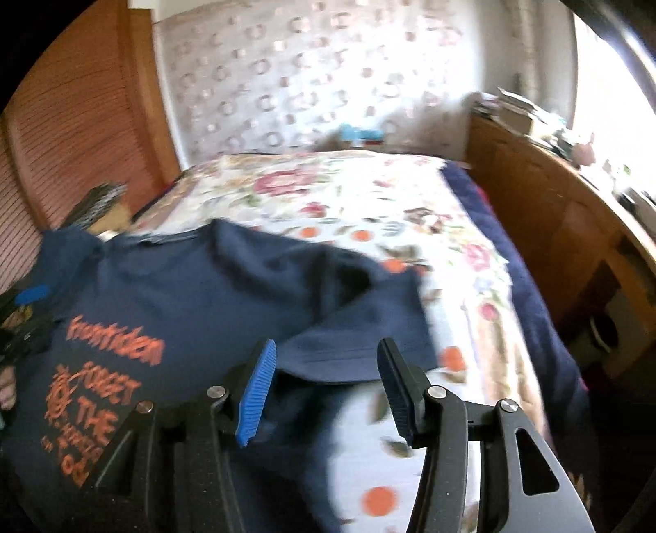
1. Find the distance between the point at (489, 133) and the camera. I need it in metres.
1.239
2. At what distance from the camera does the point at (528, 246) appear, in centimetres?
104.6
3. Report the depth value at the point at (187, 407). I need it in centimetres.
6.2
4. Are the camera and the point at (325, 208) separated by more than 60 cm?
Yes.
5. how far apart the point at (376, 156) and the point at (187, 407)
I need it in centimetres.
128.0
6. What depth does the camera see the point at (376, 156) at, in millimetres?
1131
